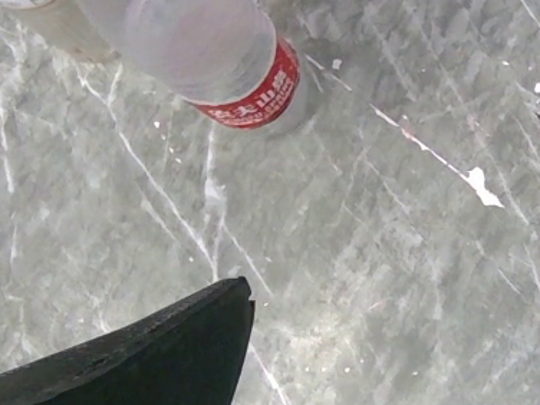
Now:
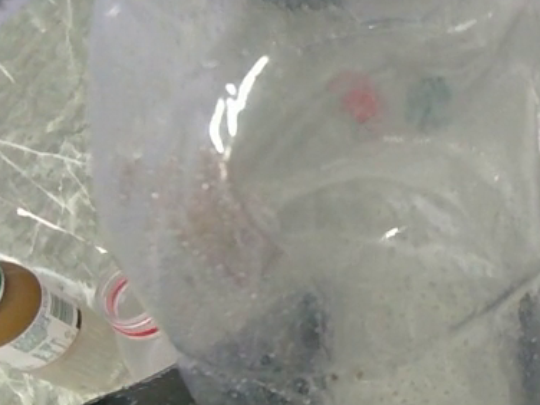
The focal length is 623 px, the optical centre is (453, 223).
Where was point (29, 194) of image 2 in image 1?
out of view
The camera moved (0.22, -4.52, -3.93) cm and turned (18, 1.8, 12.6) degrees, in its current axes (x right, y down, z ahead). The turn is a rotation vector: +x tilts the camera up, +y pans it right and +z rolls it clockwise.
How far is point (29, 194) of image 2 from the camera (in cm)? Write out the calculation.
Same point in image 1: out of view, so can't triangulate
Depth ≈ 52.9 cm
